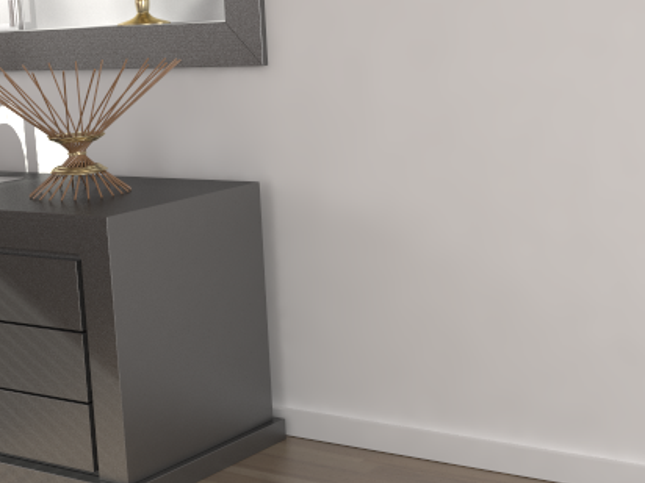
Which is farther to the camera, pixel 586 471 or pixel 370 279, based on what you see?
pixel 370 279

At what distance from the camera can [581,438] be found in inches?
111

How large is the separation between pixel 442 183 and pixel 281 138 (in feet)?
1.38

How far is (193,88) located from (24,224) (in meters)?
0.61

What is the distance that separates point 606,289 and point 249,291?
801mm

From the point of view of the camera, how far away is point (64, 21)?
3.78m

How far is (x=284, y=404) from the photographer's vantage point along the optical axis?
10.7ft

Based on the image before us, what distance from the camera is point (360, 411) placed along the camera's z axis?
3.13 metres

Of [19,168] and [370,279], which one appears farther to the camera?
[19,168]

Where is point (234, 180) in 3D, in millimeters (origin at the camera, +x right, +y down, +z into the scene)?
(-206, -142, 3222)

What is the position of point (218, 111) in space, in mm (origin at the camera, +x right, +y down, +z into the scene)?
(-242, -301, 3215)

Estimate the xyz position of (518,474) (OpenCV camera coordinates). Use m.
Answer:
(0.41, 0.49, 2.91)

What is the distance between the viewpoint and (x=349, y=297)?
10.2ft

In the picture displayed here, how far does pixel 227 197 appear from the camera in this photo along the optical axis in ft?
9.88

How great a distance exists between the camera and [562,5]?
269 centimetres

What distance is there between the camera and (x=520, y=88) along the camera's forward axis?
2.77 metres

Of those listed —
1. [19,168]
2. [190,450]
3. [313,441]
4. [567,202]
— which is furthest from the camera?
[19,168]

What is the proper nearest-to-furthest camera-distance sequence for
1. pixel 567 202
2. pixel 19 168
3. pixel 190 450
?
pixel 567 202 → pixel 190 450 → pixel 19 168

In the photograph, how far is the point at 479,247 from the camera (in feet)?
9.47

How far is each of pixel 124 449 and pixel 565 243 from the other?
3.20 feet

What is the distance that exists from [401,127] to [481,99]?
199 mm

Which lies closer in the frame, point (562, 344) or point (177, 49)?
point (562, 344)

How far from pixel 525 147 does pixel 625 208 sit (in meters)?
0.24
